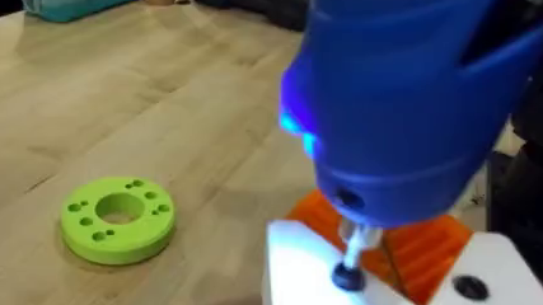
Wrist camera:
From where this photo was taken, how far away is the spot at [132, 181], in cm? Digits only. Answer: 38.5
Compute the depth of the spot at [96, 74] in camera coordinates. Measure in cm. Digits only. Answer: 56.4
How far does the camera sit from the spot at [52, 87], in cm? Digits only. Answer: 52.3
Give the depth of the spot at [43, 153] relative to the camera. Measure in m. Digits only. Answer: 0.424
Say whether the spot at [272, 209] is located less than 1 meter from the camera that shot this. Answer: Yes.
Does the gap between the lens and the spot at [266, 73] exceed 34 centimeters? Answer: Yes.
